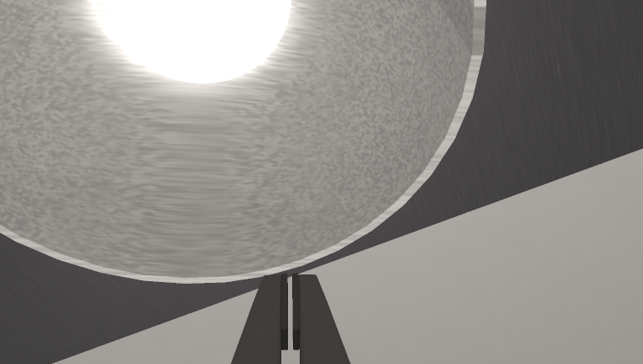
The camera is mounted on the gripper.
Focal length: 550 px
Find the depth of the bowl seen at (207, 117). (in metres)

0.210 meters.

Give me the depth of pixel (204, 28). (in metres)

0.192 meters.

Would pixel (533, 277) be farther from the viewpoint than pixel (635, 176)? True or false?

True.

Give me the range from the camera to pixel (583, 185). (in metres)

1.274 meters.

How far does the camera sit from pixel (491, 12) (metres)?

0.201 meters.

